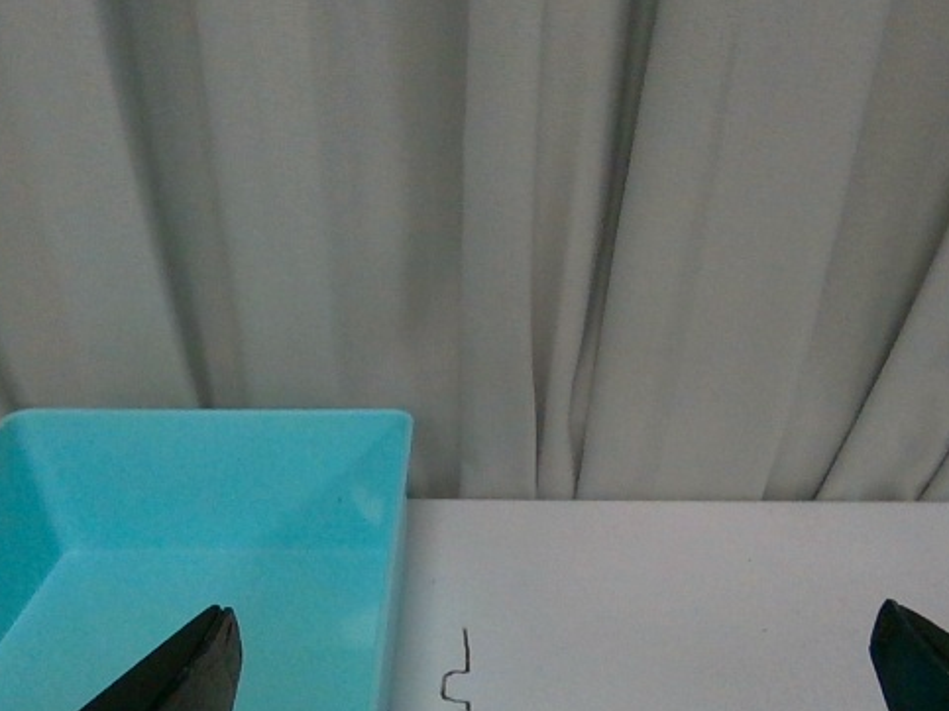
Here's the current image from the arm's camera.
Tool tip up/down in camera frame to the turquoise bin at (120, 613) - down
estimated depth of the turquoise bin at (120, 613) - 46 centimeters
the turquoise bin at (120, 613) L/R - left
